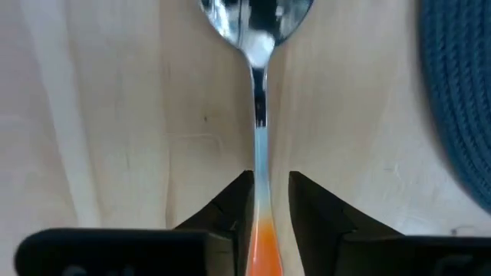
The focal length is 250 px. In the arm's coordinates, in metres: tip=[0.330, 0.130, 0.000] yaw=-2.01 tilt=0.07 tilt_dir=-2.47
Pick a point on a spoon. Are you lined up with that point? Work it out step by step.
Spoon: pixel (255, 23)
Where the gripper would land: (268, 176)
Error right in the picture ≈ -0.007 m
Error up in the picture ≈ 0.064 m
Picture right, in the arm's axes = (cos(yaw), sin(yaw)) = (cos(-2.01), sin(-2.01)) = (-0.425, -0.905)
Picture up, in the arm's axes = (-sin(yaw), cos(yaw)) = (0.905, -0.425)
Move = error right · picture right + error up · picture up = -0.007 · (-0.425, -0.905) + 0.064 · (0.905, -0.425) = (0.061, -0.021) m
Goal = tip + move = (0.330, 0.130) + (0.061, -0.021) = (0.391, 0.109) m
Length of the move = √(0.061² + (-0.021)²) = 0.065 m
Lined up (within 0.02 m)? 0.065 ≥ 0.02, so no
